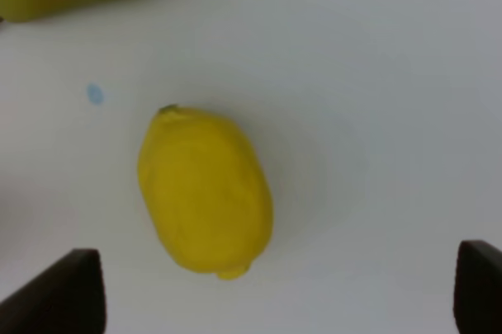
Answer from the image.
I need to move sideways to line up with the yellow lemon, and the move is 31 mm left.
Counting only the direction the gripper points, the yellow lemon is ahead of the jaw tips by 102 mm.
